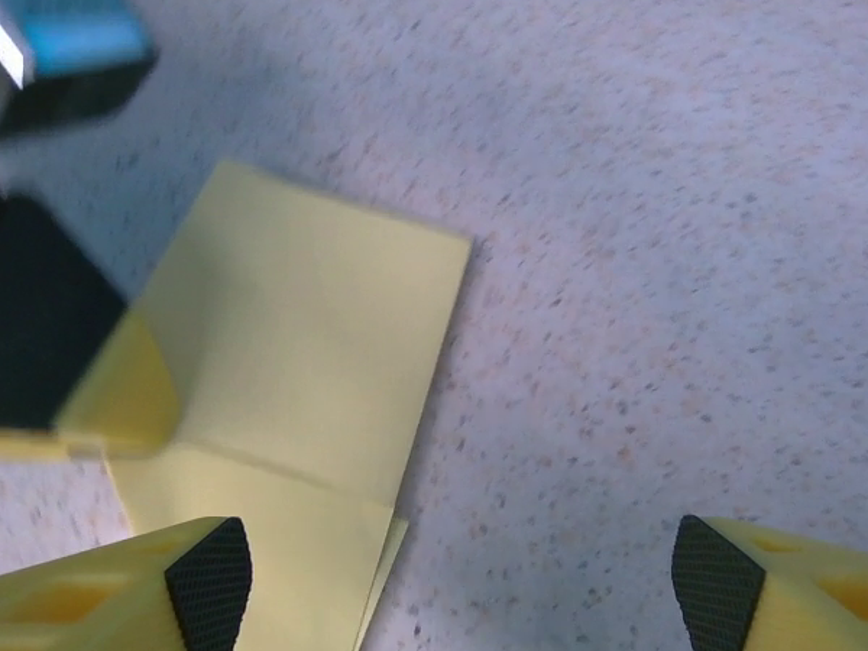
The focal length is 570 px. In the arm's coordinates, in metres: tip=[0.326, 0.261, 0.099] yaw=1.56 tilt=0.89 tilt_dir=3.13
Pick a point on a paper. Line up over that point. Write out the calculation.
Paper: pixel (308, 333)
Where the gripper would land: (462, 569)
Offset right in the image ~ -0.055 m
Offset up in the image ~ 0.080 m
Image right, in the arm's axes = (cos(yaw), sin(yaw)) = (cos(1.56), sin(1.56)) = (0.011, 1.000)
Image up, in the arm's axes = (-sin(yaw), cos(yaw)) = (-1.000, 0.011)
Move = offset right * image right + offset up * image up = -0.055 * (0.011, 1.000) + 0.080 * (-1.000, 0.011) = (-0.081, -0.054) m
Goal = tip + move = (0.326, 0.261) + (-0.081, -0.054) = (0.245, 0.207) m
Distance to move = sqrt((-0.081)**2 + (-0.054)**2) = 0.097 m
Already lined up (within 0.02 m)? 0.097 >= 0.02, so no
